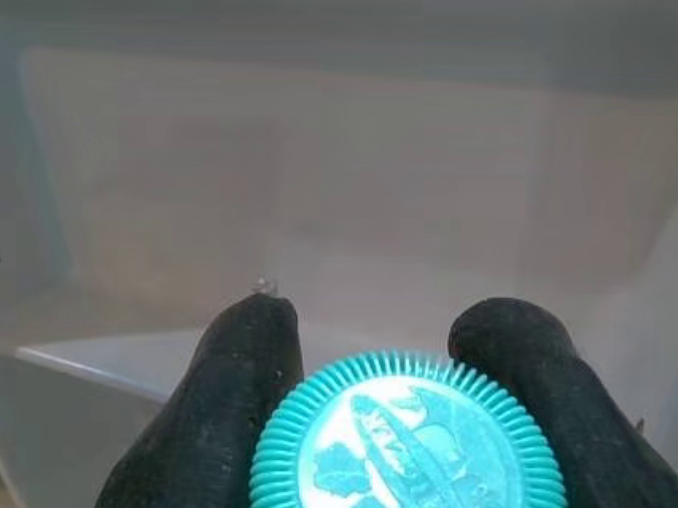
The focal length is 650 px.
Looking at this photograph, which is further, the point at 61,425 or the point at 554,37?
the point at 61,425

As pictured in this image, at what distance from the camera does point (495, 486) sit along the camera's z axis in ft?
0.205

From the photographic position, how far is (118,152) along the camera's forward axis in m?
0.309

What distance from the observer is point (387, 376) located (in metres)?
0.071

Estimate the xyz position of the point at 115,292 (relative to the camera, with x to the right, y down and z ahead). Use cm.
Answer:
(-12.7, 2.2, 36.0)

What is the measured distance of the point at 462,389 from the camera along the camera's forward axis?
0.229 ft

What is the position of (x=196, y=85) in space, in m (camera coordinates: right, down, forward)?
(-0.060, -0.070, 0.271)

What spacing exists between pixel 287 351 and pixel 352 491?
0.025 meters

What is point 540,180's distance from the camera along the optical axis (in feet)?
0.772

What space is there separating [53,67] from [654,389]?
287 millimetres

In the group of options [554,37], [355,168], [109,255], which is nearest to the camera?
[554,37]

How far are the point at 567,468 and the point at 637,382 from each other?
0.207 meters

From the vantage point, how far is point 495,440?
65mm

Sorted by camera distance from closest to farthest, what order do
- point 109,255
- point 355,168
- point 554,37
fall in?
point 554,37, point 355,168, point 109,255

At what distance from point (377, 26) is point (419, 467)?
188 mm

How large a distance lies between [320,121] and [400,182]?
4.0cm

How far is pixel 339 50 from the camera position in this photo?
0.236 m

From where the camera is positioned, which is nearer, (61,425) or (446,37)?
(446,37)

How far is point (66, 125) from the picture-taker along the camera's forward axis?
0.311m

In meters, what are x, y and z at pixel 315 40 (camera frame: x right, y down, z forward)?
(-0.009, -0.077, 0.237)

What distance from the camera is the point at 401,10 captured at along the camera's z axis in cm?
20.9

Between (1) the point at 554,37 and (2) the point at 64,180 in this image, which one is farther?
(2) the point at 64,180

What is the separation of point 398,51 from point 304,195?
7.9 centimetres
